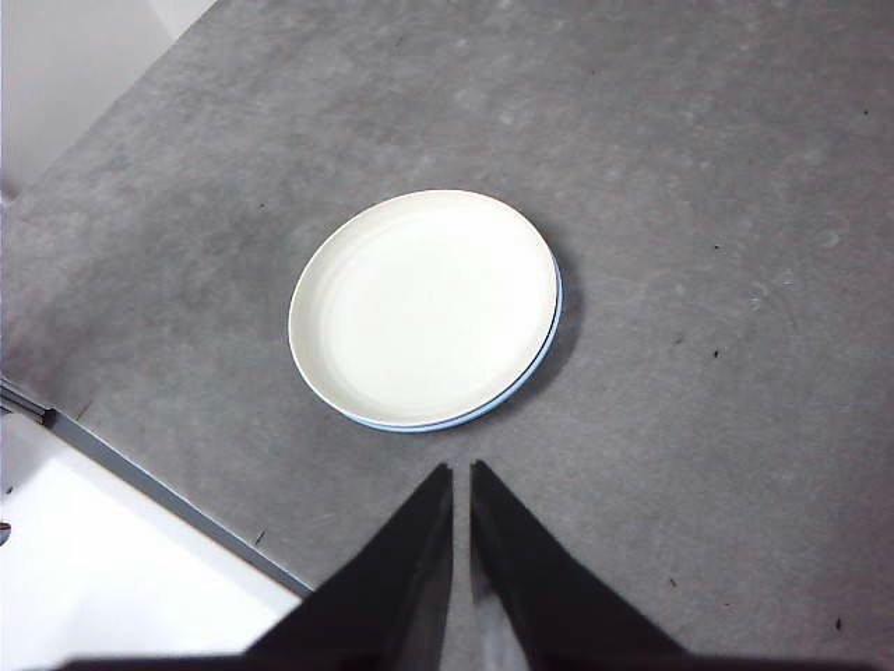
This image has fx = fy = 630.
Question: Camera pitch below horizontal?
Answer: 55 degrees

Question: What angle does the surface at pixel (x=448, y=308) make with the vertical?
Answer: 89 degrees

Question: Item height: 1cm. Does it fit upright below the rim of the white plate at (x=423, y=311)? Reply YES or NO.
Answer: YES

